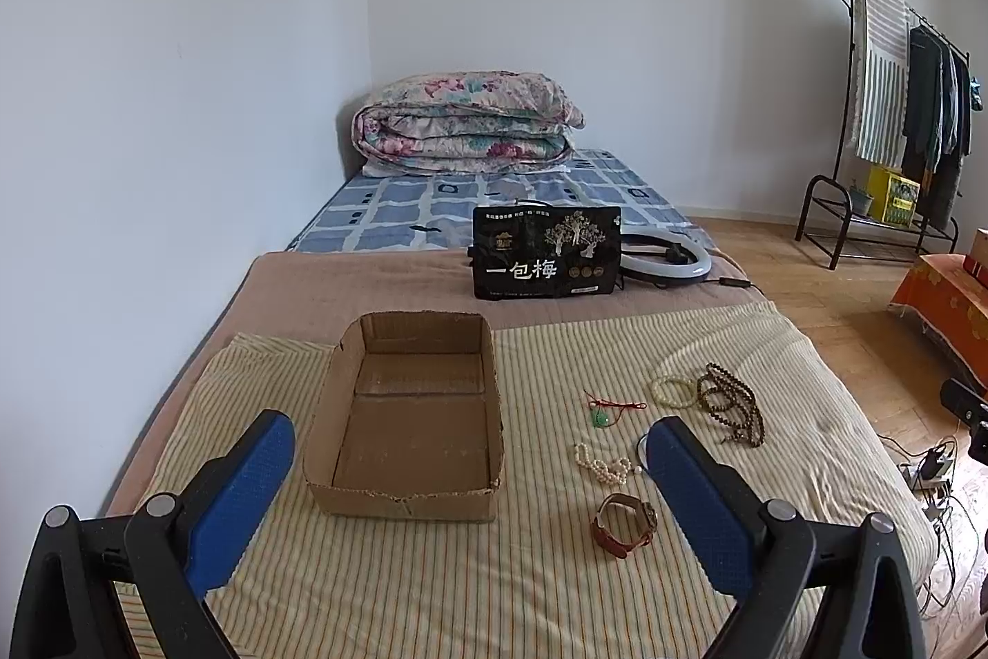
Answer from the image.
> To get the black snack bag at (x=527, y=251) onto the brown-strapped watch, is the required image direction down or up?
down
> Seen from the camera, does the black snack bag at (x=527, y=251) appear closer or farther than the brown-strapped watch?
farther
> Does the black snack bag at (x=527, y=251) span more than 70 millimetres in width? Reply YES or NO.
YES
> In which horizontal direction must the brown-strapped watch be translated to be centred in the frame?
left
